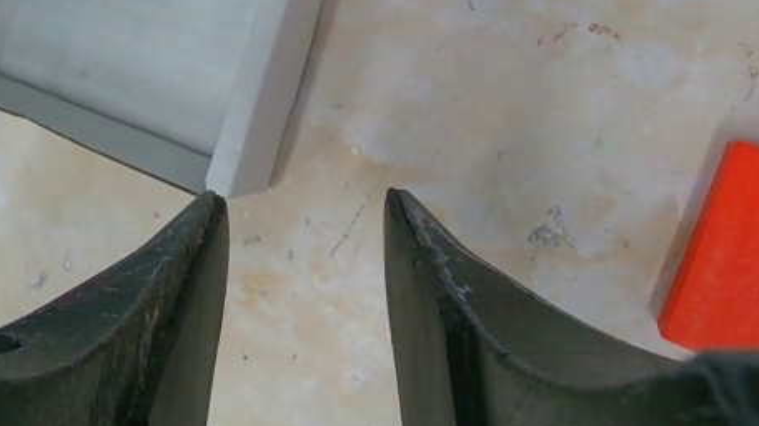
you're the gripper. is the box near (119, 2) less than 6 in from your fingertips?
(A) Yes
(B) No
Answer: A
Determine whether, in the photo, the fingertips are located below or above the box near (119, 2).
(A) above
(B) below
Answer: B
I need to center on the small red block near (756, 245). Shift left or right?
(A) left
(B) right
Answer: B
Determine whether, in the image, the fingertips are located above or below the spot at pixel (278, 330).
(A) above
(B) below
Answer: A
